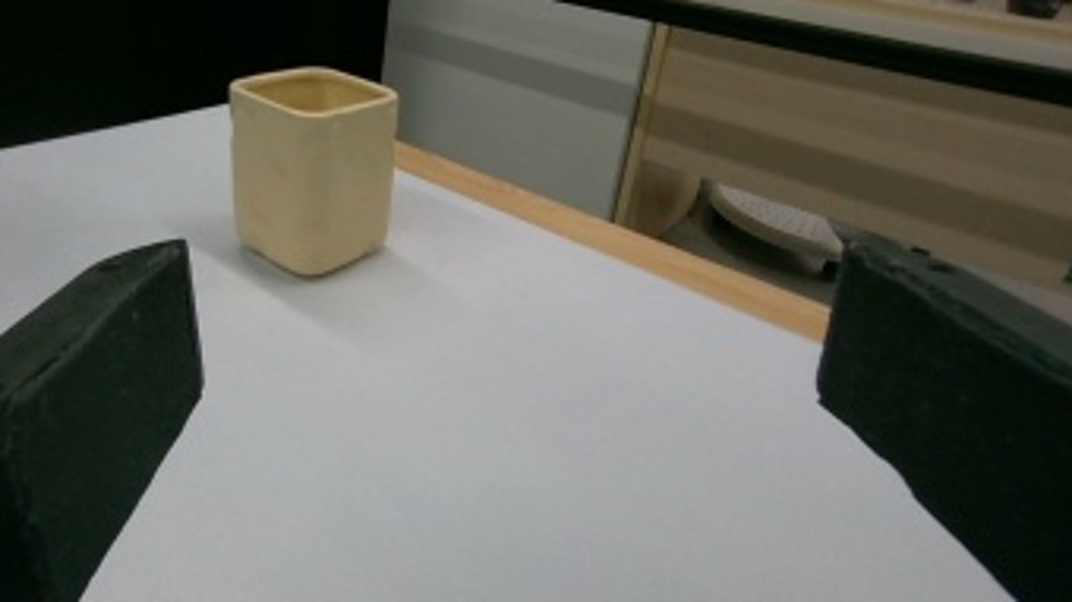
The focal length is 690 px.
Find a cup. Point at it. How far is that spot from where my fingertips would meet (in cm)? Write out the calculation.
Where the fingertips would meet: pixel (500, 276), depth ≈ 11.2 cm
Cup: pixel (310, 168), depth ≈ 38.7 cm
Ahead = object depth - fingertip depth = 38.7 - 11.2 = 27.5 cm
Right of the fingertips ≈ -8.5 cm
Down from the fingertips ≈ -4.0 cm
Distance = √(ahead² + right² + down²) = √(27.5² + (-8.5)² + (-4.0)²) = 29.1 cm
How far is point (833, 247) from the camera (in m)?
1.771
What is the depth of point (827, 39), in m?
0.995
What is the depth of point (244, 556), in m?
0.253
